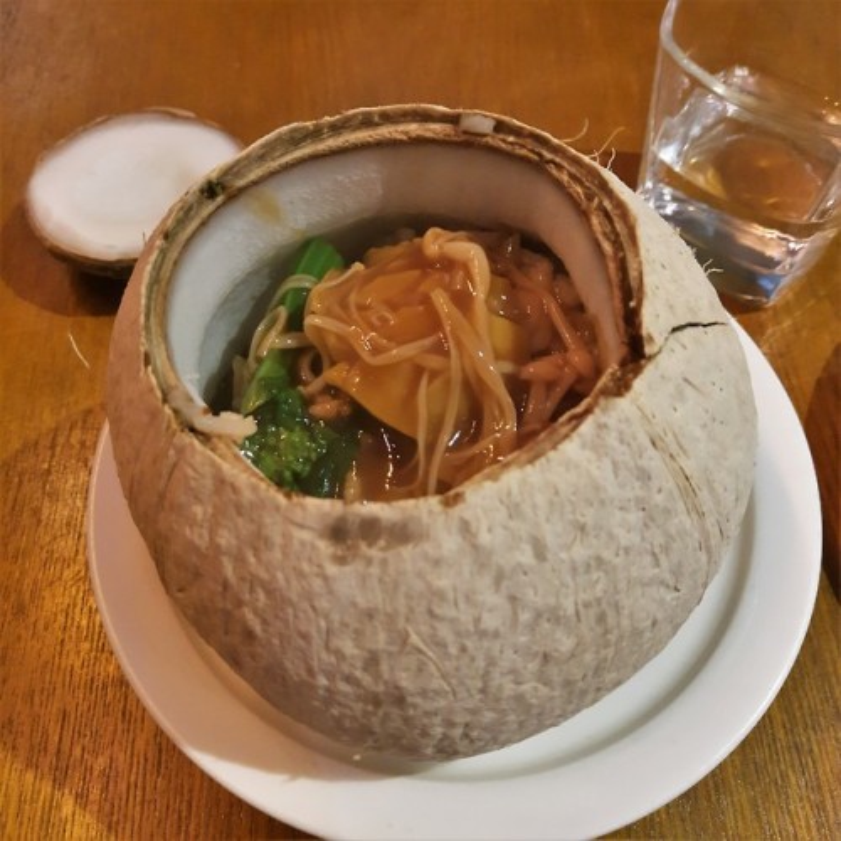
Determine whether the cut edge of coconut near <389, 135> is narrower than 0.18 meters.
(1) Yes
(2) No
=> 1
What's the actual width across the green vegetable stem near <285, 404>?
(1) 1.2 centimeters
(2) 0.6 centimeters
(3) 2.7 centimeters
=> 3
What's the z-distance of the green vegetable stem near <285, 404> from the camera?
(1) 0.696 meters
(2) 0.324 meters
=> 2
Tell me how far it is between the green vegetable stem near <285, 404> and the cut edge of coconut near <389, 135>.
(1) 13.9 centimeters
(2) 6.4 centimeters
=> 2
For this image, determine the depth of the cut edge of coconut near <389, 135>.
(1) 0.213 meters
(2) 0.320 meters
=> 2
